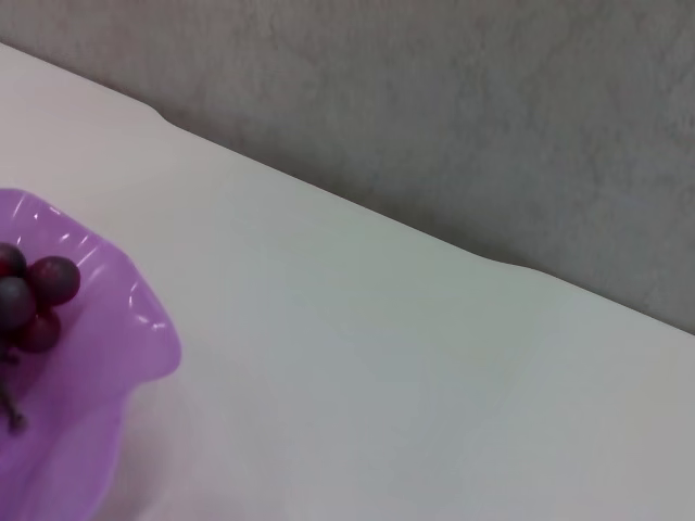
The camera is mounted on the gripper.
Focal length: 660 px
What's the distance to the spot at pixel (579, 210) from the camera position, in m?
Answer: 0.527 meters
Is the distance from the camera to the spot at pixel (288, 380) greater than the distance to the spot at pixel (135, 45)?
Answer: nope
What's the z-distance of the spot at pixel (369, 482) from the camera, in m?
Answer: 0.268 meters
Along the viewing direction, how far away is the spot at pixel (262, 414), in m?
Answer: 0.287 meters
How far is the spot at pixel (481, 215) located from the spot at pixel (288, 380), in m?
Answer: 0.299 meters
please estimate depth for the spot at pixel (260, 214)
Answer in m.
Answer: 0.489 meters
